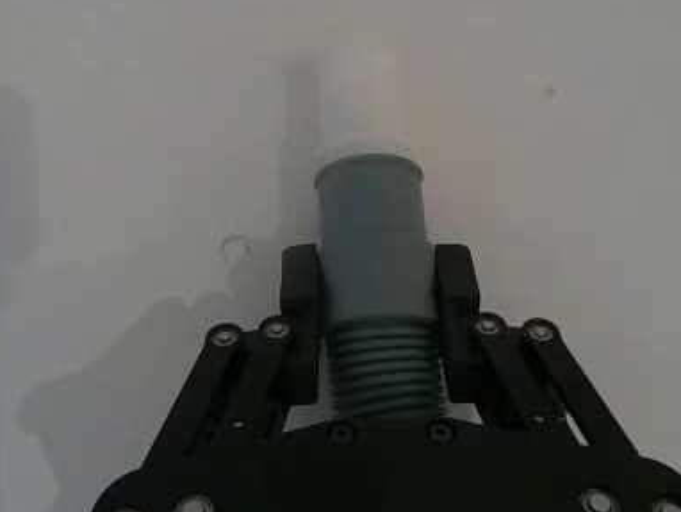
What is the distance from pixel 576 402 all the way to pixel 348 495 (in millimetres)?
53

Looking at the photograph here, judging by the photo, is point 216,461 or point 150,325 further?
point 150,325

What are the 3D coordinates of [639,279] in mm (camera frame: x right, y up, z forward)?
(76, -6, 178)

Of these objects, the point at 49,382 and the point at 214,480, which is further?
the point at 49,382

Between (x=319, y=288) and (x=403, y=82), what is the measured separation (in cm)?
6.3

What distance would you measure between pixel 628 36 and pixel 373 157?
0.288 ft

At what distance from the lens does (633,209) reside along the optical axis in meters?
0.183

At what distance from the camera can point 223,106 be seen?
185 mm

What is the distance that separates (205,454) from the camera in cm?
12.2

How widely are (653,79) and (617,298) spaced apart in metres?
0.065

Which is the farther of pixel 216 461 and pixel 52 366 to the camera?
pixel 52 366

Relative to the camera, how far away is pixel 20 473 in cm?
16.4

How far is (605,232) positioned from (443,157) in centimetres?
4.6

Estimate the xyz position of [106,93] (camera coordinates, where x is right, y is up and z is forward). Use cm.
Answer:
(-6.2, 4.3, 18.3)

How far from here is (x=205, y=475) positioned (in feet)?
0.388

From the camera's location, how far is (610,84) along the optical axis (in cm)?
19.1

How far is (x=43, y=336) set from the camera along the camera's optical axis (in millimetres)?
170

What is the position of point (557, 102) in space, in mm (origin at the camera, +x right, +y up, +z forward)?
(59, 42, 188)

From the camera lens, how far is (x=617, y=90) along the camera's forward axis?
7.50 inches

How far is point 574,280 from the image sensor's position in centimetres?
17.6

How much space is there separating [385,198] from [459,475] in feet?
0.228
